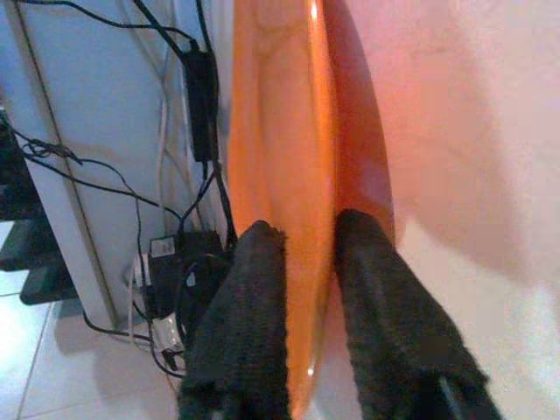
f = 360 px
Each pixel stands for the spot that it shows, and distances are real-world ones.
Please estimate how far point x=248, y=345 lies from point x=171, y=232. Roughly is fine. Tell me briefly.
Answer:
My estimate is 56 cm.
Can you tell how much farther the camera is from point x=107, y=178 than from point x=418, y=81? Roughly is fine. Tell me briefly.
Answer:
By about 42 cm.
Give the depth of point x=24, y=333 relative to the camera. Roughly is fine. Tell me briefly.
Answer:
Close to 71 cm.
